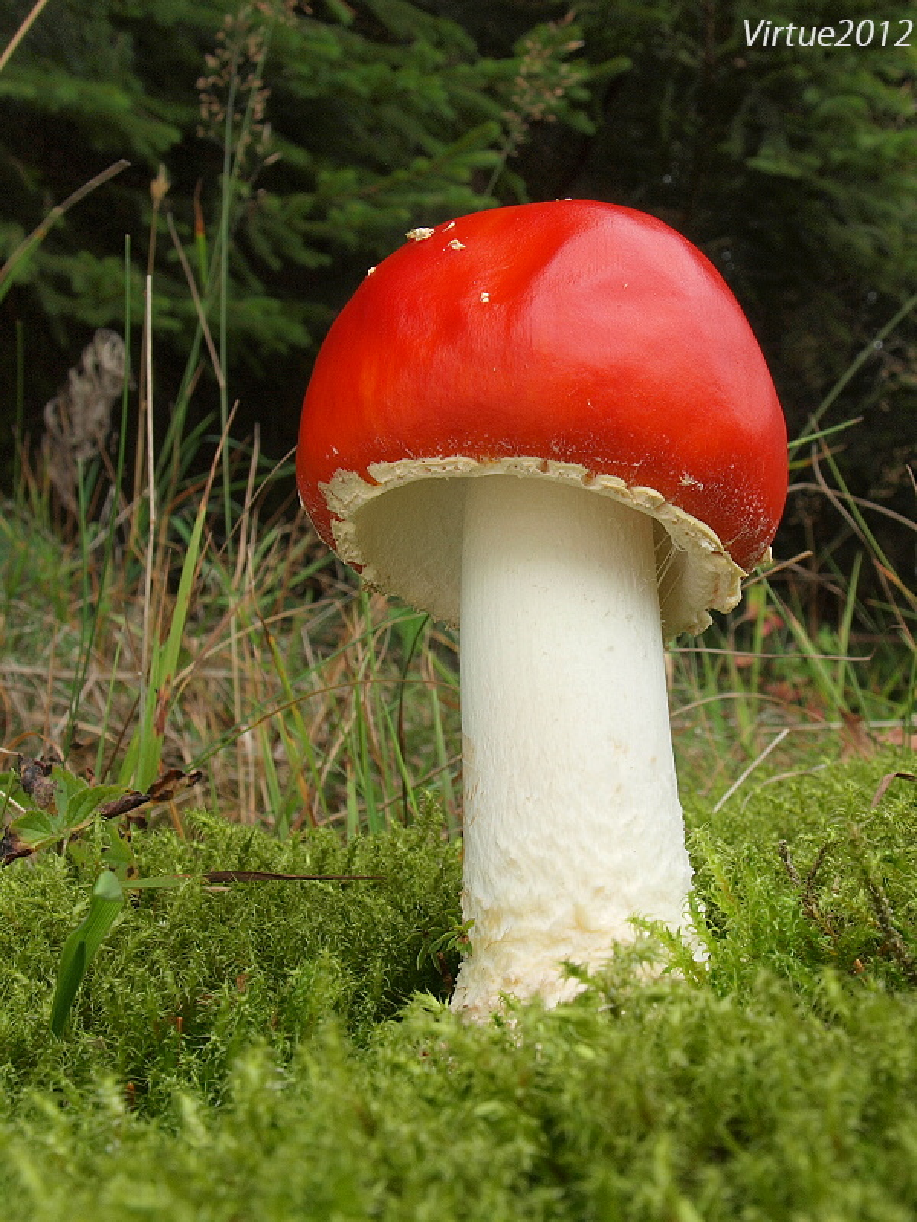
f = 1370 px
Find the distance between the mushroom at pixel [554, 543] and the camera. 260 millimetres.
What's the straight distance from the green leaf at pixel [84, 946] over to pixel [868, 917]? 133 millimetres.
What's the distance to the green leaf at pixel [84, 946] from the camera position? 224 millimetres.
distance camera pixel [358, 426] 249 millimetres.
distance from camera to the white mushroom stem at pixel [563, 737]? 256 millimetres.
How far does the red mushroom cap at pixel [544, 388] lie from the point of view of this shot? 233 millimetres.
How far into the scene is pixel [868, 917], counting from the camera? 238 millimetres.
